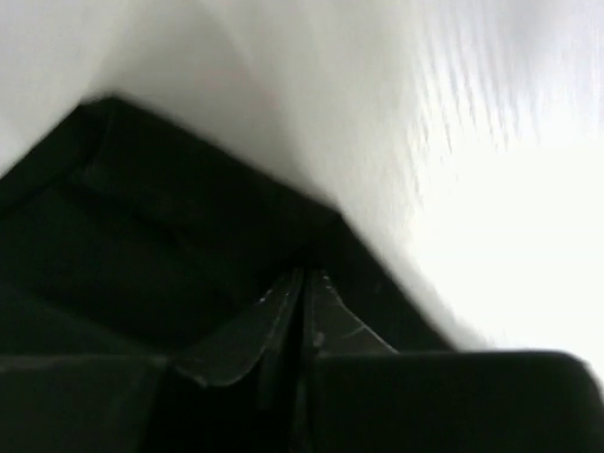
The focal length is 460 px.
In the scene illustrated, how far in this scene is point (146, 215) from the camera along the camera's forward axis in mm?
149

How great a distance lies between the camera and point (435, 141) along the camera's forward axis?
135mm

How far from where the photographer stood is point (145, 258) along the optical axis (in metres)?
0.156

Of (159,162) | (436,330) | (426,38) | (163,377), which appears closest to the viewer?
(163,377)

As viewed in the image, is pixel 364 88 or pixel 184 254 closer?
pixel 364 88

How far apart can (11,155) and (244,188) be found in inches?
2.84

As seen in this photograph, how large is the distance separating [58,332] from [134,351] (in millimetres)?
28

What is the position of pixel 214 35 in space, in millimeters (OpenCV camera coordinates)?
(-23, -51, 125)

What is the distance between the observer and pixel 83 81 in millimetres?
133

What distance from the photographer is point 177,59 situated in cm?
12.8

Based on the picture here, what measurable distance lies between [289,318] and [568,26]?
4.13 inches

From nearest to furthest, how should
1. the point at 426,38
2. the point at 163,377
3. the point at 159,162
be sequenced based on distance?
1. the point at 163,377
2. the point at 426,38
3. the point at 159,162

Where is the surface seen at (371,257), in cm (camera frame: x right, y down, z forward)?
(2.4, 1.0, 15.5)

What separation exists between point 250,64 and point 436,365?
112 millimetres

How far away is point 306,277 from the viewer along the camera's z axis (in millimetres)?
145

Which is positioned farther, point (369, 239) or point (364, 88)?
point (369, 239)

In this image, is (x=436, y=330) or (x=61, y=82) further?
(x=436, y=330)

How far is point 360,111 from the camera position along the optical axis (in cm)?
13.2

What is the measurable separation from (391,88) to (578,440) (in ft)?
0.371

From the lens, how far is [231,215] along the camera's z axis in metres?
0.149

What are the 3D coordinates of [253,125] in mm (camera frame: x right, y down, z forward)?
(-14, -30, 136)

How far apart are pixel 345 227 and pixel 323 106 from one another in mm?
40

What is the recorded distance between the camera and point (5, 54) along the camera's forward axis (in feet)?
0.430
